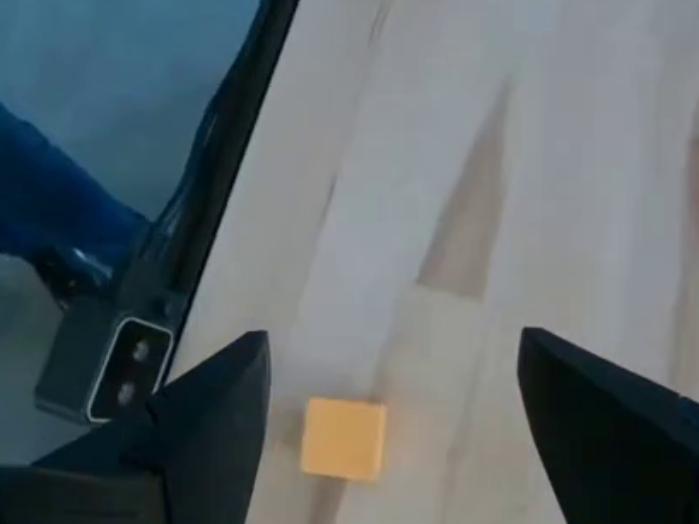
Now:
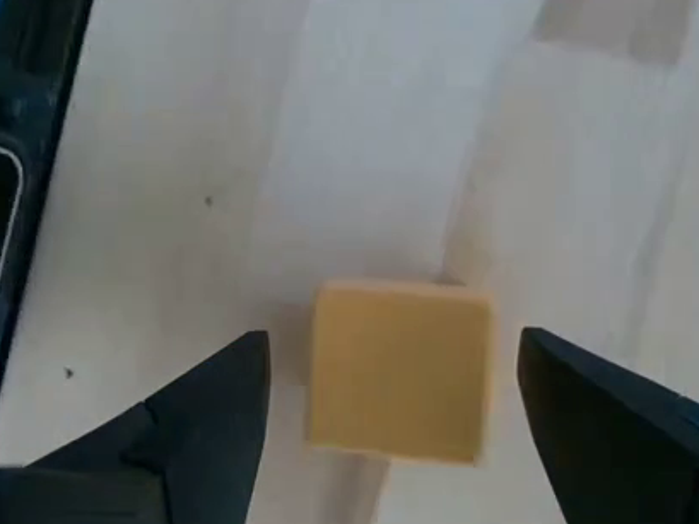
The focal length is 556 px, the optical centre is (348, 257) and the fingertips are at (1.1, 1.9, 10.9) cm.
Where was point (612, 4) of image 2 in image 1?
[451, 270]
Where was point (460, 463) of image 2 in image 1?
[367, 479]
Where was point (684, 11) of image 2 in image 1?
[484, 274]
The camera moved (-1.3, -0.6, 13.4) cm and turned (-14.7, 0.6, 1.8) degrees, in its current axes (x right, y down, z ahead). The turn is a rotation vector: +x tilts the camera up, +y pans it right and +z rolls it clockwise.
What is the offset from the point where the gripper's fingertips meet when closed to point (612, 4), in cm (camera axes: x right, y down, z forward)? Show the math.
Match in image 1: (451, 270)
Lens distortion: small
Without the rotation = (451, 270) rotated by (14.7, -0.6, -1.8) degrees = (446, 122)
Disparity in x = 446 - 612 = -166 px
Pixels from centre = 446 - 348 = 98 px
Depth = (focal length * move right - pixels from centre * move ahead) / disparity = (556 * (-1.3) - 98 * 13.4) / (-166) = (-722.8 - 1313.2) / (-166) = -2036 / (-166) = 12.3 cm
Right of the camera = (x - centre x) * depth / focal length = (612 - 348) * 12.3 / 556 = 5.8 cm
Down from the camera = (y - centre y) * depth / focal length = (4 - 257) * 12.3 / 556 = -5.6 cm
From the fingertips = (right, down, depth) - fingertips = (5.8, -5.6, 12.3) - (1.1, 1.9, 10.9) = (4.7, -7.5, 1.4) cm
Between the fingers? no
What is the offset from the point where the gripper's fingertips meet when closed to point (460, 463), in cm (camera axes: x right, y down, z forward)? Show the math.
Match in image 1: (367, 479)
Lens distortion: small
Without the rotation = (367, 479) rotated by (14.7, -0.6, -1.8) degrees = (364, 325)
Disparity in y = 325 - 463 = -138 px
Pixels from centre = 325 - 257 = 68 px
Depth = (focal length * move down - pixels from centre * move ahead) / disparity = (556 * (-0.6) - 68 * 13.4) / (-138) = (-333.6 - 911.2) / (-138) = -1244.8 / (-138) = 9.0 cm
Right of the camera = (x - centre x) * depth / focal length = (460 - 348) * 9.0 / 556 = 1.8 cm
Down from the camera = (y - centre y) * depth / focal length = (463 - 257) * 9.0 / 556 = 3.3 cm
From the fingertips = (right, down, depth) - fingertips = (1.8, 3.3, 9.0) - (1.1, 1.9, 10.9) = (0.7, 1.4, -1.9) cm
Between the fingers? yes
